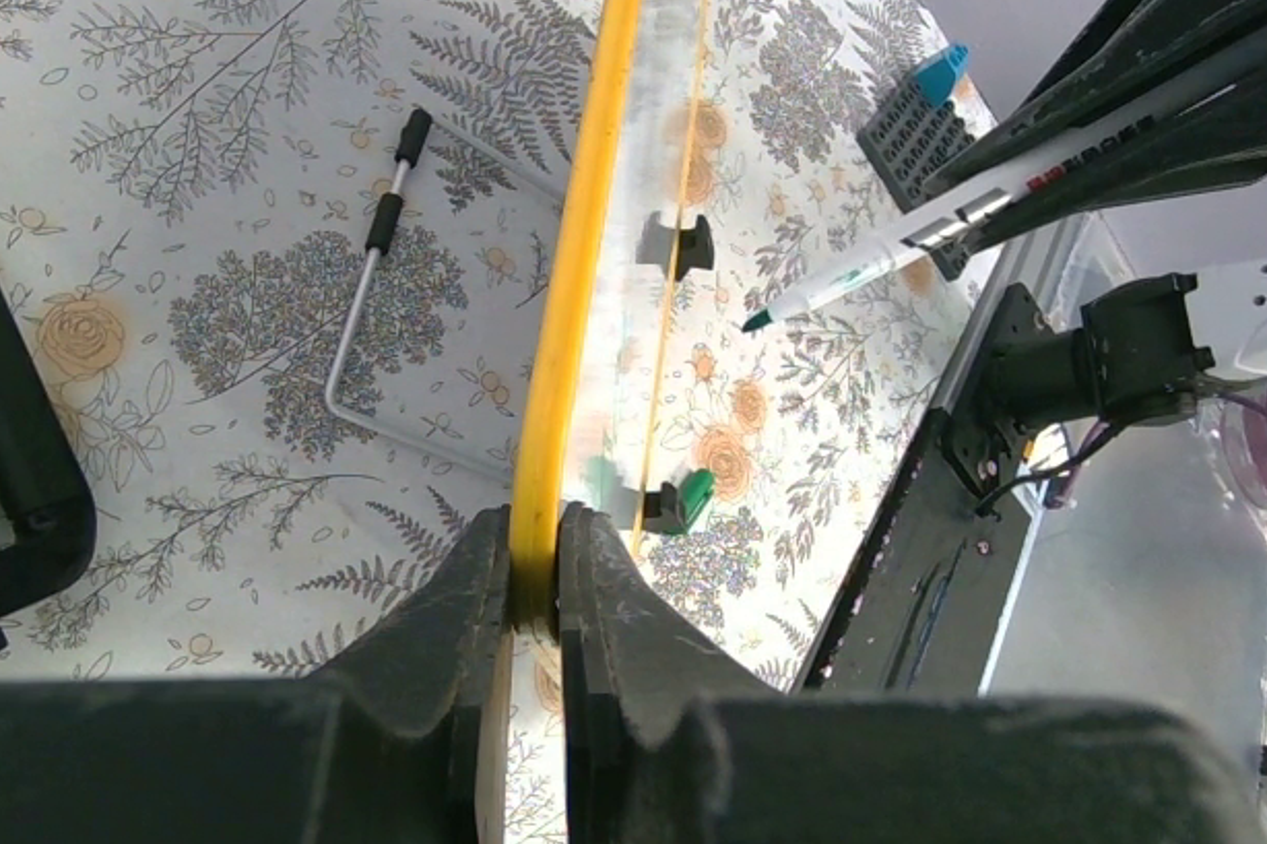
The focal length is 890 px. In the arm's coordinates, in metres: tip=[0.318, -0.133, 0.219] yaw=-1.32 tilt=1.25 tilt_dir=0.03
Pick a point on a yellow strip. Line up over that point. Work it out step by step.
Yellow strip: at (533, 523)
Going straight down, the gripper lands at: (228, 617)
Gap right in the image ≈ -0.016 m (as if seen from straight overhead; perspective puts the point's pixel right of the landing spot)
Gap up in the image ≈ -0.003 m
Image right, in the arm's axes = (cos(yaw), sin(yaw)) = (cos(-1.32), sin(-1.32)) = (0.248, -0.969)
Image up, in the arm's axes = (-sin(yaw), cos(yaw)) = (0.969, 0.248)
Move = gap right * image right + gap up * image up = -0.016 * (0.248, -0.969) + (-0.003) * (0.969, 0.248) = (-0.007, 0.015) m
New position = tip + move = (0.318, -0.133) + (-0.007, 0.015) = (0.311, -0.118) m
Length of the move = sqrt((-0.007)^2 + 0.015^2) = 0.017 m
Lined up before moving (within 0.02 m)? 0.017 < 0.02, so yes
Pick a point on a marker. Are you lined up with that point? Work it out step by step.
Marker: at (898, 244)
Going straight down, the gripper lands at: (228, 617)
Gap right in the image ≈ 0.080 m
Gap up in the image ≈ 0.069 m
Image right, in the arm's axes = (cos(yaw), sin(yaw)) = (cos(-1.32), sin(-1.32)) = (0.248, -0.969)
Image up, in the arm's axes = (-sin(yaw), cos(yaw)) = (0.969, 0.248)
Move = gap right * image right + gap up * image up = 0.080 * (0.248, -0.969) + 0.069 * (0.969, 0.248) = (0.087, -0.060) m
New position = tip + move = (0.318, -0.133) + (0.087, -0.060) = (0.405, -0.193) m
Length of the move = sqrt(0.087^2 + (-0.060)^2) = 0.106 m
Lined up (within 0.02 m)? 0.106 >= 0.02, so no
